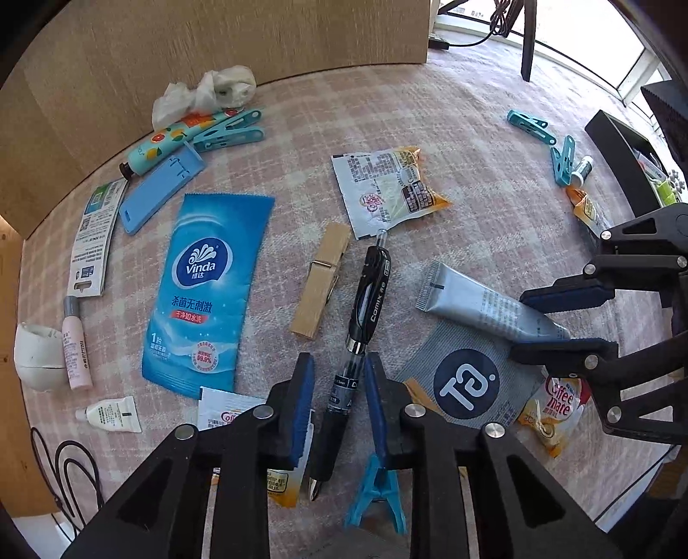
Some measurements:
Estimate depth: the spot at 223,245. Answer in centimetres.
15 cm
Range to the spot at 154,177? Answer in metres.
0.17 m
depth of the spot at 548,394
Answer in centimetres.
12 cm
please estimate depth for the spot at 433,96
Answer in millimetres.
182 mm
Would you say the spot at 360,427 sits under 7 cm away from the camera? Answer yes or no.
No
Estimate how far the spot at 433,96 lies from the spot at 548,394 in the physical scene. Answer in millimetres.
260 mm
